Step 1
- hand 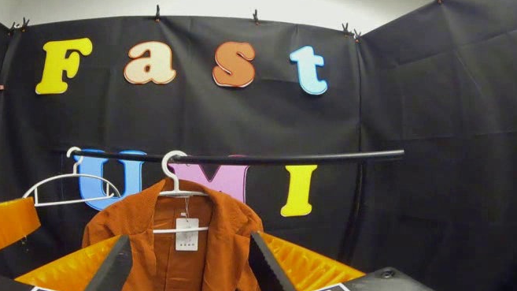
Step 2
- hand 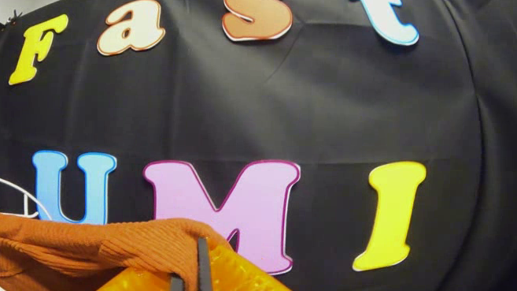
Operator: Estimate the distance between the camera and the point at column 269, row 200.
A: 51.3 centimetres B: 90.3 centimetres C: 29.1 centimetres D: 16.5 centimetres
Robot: A
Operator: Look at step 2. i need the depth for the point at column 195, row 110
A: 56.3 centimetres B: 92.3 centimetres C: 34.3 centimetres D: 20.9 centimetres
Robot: A
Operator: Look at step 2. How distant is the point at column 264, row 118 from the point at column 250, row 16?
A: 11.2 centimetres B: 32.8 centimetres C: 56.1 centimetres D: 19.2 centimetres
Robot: B
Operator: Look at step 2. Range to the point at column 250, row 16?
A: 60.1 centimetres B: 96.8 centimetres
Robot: A
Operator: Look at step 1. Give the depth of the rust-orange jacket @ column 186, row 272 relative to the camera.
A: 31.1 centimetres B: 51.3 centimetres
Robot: B
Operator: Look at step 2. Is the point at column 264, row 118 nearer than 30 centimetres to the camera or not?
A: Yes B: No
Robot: B
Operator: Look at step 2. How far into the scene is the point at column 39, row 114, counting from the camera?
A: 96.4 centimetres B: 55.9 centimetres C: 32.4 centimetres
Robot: B
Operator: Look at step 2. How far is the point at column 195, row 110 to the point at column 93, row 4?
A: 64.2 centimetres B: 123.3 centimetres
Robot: A
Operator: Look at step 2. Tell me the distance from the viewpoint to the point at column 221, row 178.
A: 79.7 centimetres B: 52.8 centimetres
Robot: B
